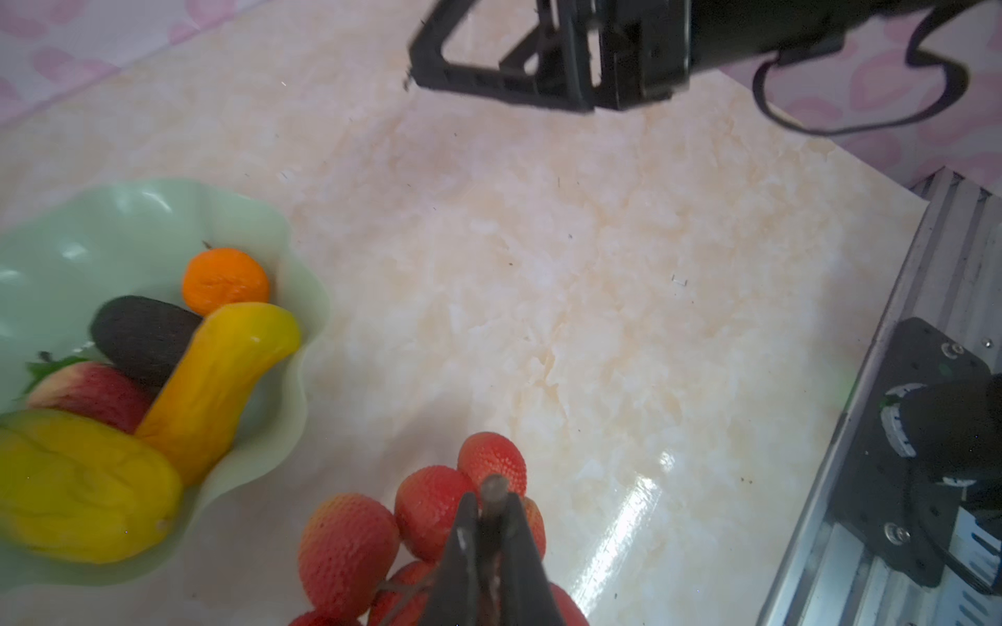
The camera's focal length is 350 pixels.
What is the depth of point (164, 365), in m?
0.217
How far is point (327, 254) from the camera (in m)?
0.300
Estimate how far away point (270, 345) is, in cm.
20.1
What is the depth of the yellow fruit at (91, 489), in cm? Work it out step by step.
Real span ≈ 6.4 cm
Endpoints: (91, 419), (91, 563)
Apparent span = 563 − 419 = 144 px
Distance = focal length × real span / apparent span = 350 × 6.4 / 144 = 15.6 cm
